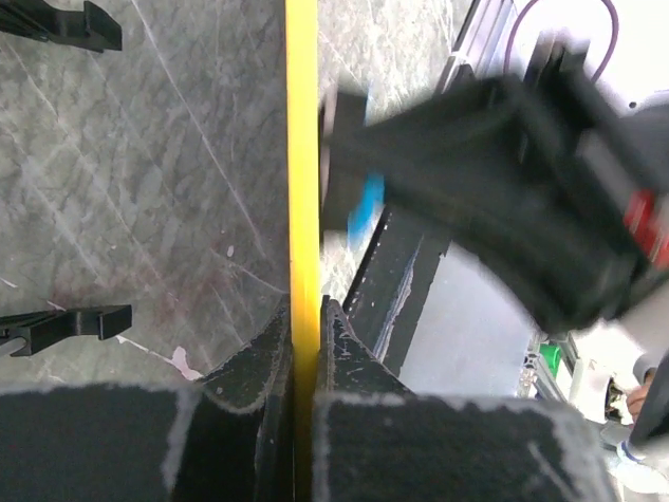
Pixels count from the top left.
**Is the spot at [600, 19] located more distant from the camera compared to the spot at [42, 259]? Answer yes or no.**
yes

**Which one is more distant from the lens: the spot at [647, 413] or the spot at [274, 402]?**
the spot at [647, 413]

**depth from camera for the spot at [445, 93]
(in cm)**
~19.3 cm

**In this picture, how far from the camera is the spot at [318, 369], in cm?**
~8.9 cm

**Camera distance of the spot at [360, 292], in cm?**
~44.3 cm

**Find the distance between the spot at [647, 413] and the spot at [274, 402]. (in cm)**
~12.9 cm

